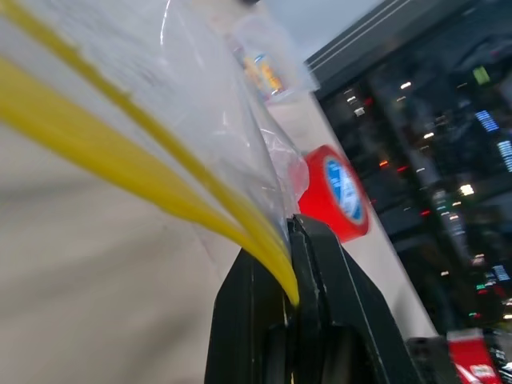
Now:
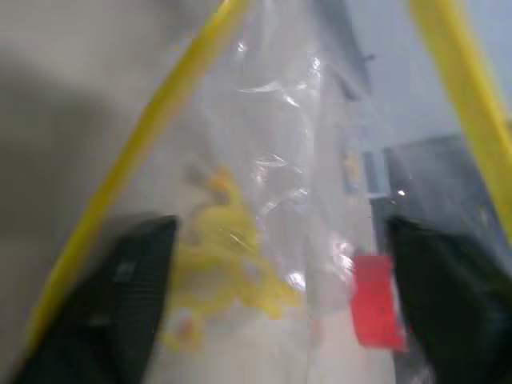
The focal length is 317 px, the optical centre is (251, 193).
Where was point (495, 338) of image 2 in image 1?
on the gripper
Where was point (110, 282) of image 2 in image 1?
on the gripper
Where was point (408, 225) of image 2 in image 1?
on the gripper
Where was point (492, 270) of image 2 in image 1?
on the gripper
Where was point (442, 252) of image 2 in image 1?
on the gripper
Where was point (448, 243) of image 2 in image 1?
on the gripper
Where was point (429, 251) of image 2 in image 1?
on the gripper
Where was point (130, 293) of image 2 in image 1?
on the gripper
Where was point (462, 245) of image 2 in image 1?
on the gripper
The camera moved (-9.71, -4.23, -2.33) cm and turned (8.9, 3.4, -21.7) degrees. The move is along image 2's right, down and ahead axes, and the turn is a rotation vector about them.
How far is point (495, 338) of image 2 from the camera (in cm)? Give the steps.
Same point in image 1: it moves with the camera, so can't triangulate
Depth by eye: about 6.0 cm
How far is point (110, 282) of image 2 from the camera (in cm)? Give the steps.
Same point in image 1: it moves with the camera, so can't triangulate
Depth by eye: about 6.3 cm
